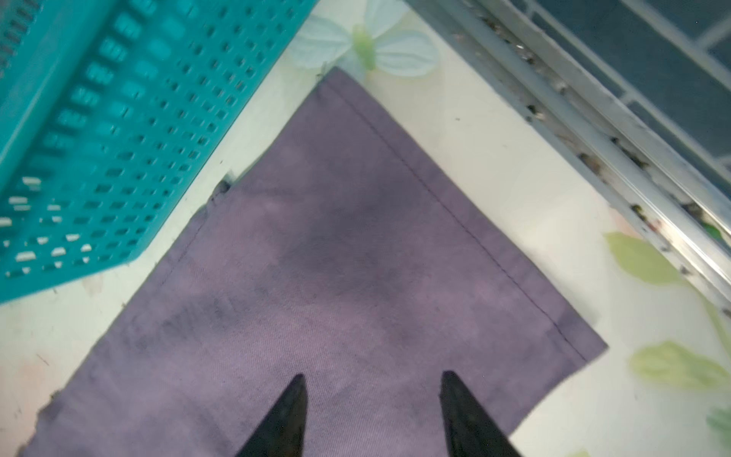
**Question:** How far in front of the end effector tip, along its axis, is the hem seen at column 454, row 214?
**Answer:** 3.4 in

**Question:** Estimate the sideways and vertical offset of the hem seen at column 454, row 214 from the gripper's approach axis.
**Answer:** 2.1 in right, 1.1 in up

